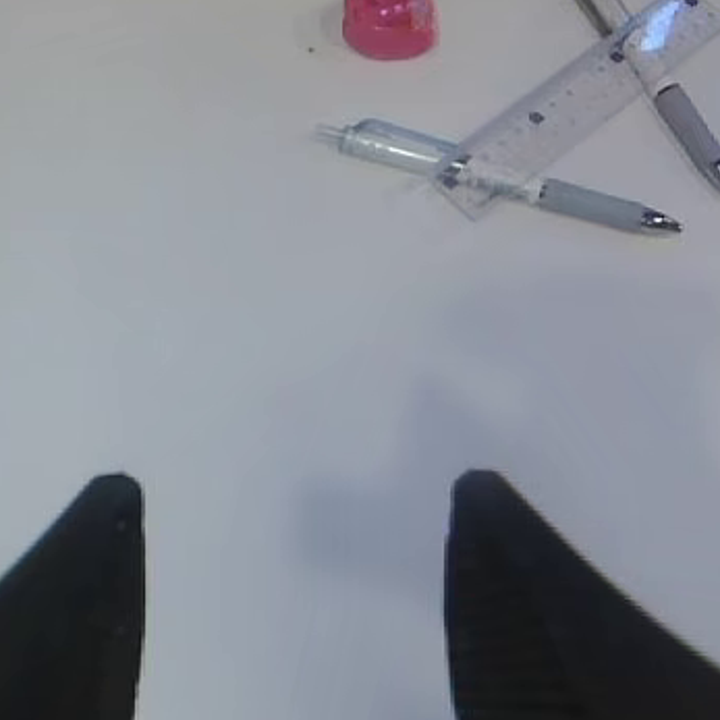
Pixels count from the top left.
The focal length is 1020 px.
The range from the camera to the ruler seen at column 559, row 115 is 42.7 cm.
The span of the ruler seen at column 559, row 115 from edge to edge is 2.9 cm.
